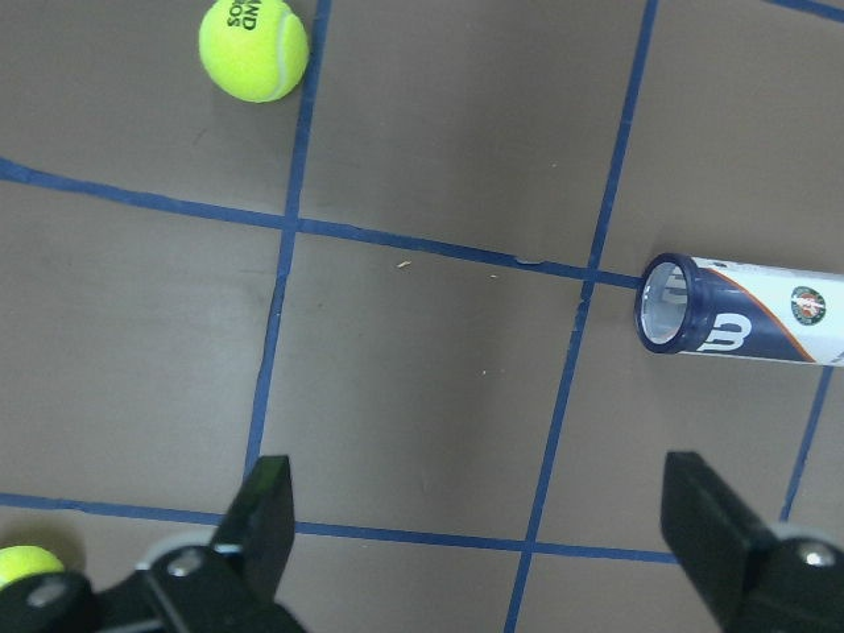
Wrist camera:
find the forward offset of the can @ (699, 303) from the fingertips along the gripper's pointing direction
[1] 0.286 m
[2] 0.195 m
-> [1]
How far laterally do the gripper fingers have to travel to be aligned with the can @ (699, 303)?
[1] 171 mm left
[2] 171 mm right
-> [2]
